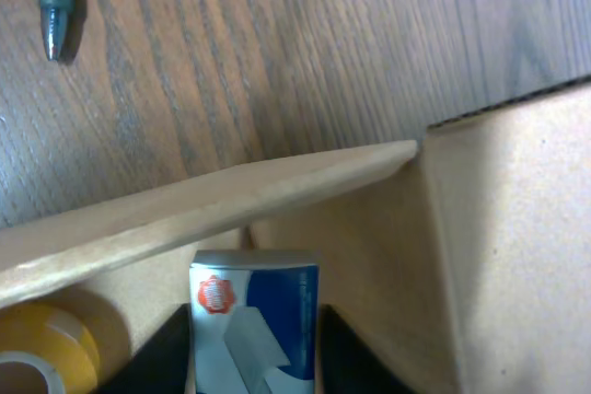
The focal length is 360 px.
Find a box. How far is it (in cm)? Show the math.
Position in the image: (254, 286)
Edge pixels: (193, 322), (315, 322)
Size in pixels = 315 − 193 = 122 px
Real size ≈ 2.8 cm
Distance = focal length × real size ÷ size in pixels = 360 × 2.8 ÷ 122 = 8.3 cm
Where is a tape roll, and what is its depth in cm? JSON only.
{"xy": [30, 334], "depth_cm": 11.2}
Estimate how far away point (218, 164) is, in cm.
15.1
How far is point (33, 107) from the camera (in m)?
0.125
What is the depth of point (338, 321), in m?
0.080
